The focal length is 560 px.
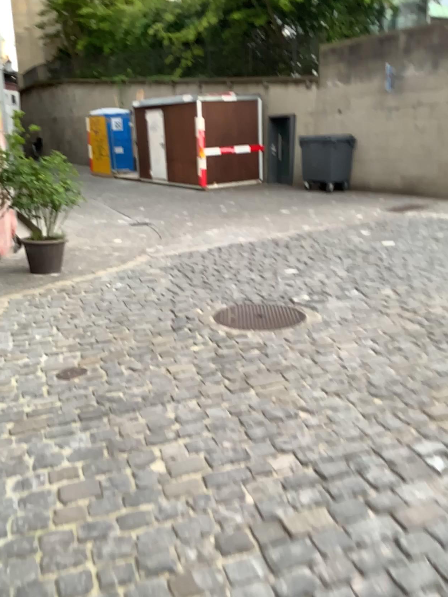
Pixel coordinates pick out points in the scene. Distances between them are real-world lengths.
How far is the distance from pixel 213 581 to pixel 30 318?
10.7 ft

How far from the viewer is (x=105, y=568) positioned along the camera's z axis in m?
1.90

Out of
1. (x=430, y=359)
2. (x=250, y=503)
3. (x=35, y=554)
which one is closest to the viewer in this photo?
(x=35, y=554)

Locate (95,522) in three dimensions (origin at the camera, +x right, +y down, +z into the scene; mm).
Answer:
(-483, 838, 2119)

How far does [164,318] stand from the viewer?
448 cm

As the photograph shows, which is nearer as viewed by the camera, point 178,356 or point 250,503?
point 250,503

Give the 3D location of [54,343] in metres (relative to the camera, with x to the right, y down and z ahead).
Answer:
(-1.21, 0.32, 4.03)

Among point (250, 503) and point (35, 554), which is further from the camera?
point (250, 503)

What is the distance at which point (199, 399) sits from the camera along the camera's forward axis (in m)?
3.07

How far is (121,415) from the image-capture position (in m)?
2.91

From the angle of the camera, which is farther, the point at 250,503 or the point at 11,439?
the point at 11,439

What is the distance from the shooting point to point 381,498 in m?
2.22

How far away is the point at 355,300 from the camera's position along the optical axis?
4.81 metres

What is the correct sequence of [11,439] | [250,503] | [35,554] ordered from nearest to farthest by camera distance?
[35,554] < [250,503] < [11,439]

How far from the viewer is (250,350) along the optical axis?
374 cm

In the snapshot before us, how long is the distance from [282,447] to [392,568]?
79cm

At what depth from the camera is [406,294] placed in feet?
16.0

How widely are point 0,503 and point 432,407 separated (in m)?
2.09

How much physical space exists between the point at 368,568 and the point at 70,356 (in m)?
2.46

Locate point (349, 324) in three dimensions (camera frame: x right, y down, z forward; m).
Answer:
(0.94, 0.19, 4.22)

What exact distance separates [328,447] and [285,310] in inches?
80.2

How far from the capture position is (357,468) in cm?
240

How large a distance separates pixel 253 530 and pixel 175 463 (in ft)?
1.76
